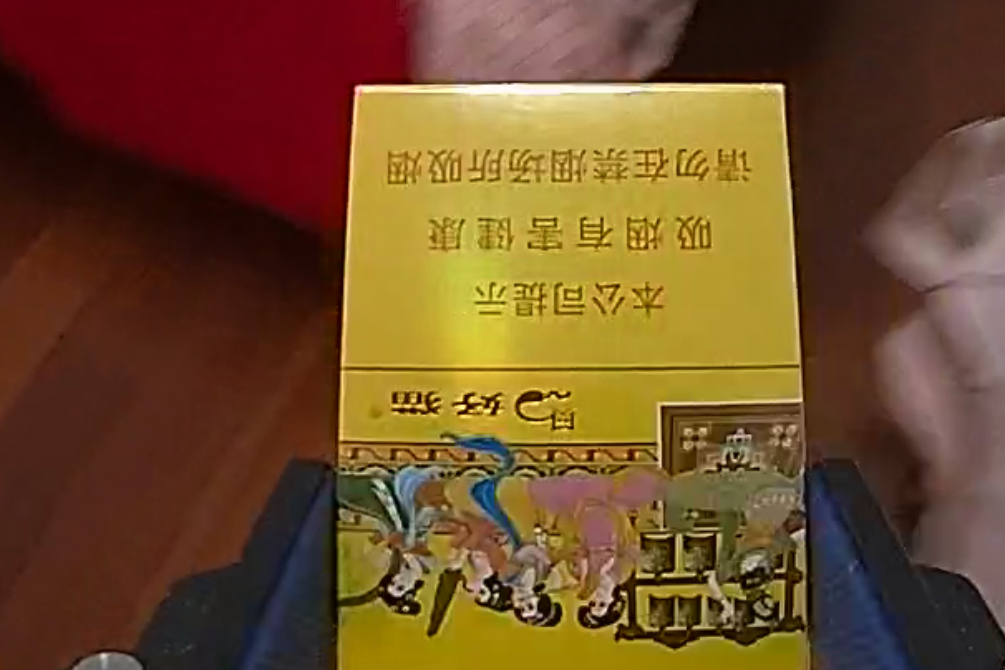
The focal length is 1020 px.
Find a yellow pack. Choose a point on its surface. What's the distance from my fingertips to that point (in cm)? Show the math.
Where the fingertips would meet: pixel (569, 481), depth ≈ 13.1 cm
Yellow pack: pixel (574, 536), depth ≈ 10.5 cm
Forward = object depth − fingertip depth = 10.5 − 13.1 = -2.6 cm
Right of the fingertips ≈ 0.1 cm
Down from the fingertips ≈ -0.1 cm
Distance = √(forward² + right² + down²) = √((-2.6)² + 0.1² + (-0.1)²) = 2.6 cm
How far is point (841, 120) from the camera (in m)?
1.071
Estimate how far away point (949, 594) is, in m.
0.088
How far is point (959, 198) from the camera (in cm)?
65.4
